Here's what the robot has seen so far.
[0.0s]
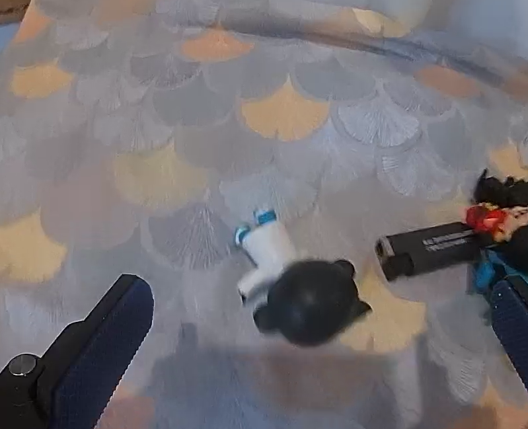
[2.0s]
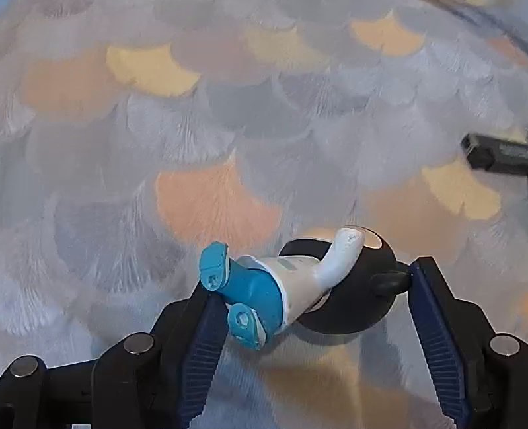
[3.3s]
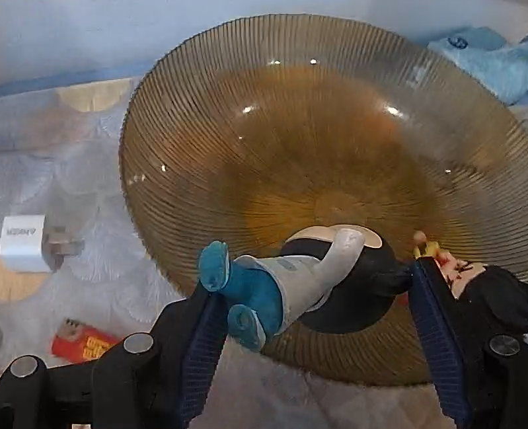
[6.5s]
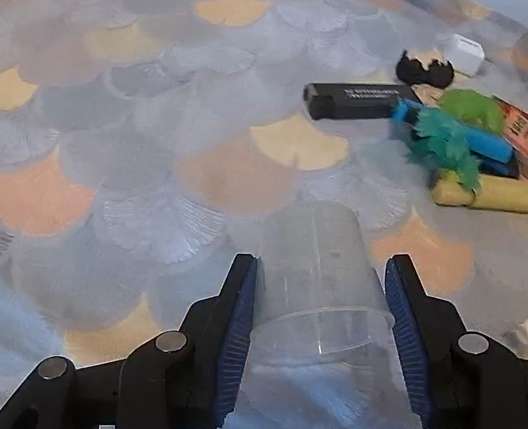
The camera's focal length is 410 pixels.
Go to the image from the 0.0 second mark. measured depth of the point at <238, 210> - 222 millimeters
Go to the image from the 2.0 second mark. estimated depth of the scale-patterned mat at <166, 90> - 194 millimeters
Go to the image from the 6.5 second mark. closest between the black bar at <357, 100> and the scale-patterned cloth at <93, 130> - the scale-patterned cloth
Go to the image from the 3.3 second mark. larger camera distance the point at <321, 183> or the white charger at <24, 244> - the point at <321, 183>
